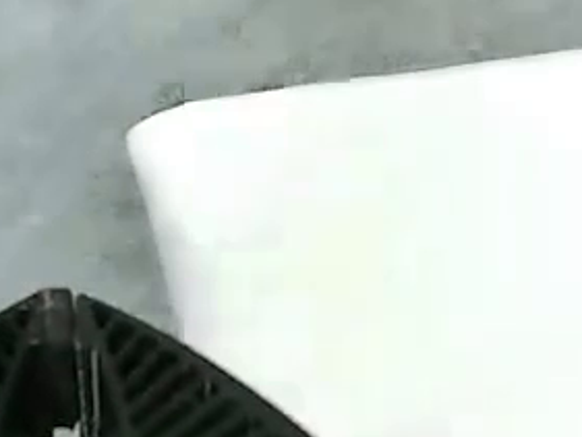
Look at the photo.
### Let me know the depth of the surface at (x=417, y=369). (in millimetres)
199 mm.

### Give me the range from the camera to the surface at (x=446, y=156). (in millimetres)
216 mm.

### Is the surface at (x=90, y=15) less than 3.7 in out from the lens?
No.

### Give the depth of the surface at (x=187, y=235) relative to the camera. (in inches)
7.7 in.

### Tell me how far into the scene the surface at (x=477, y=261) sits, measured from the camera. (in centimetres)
21.4 cm.

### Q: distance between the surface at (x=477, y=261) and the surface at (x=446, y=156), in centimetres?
2.4 cm.

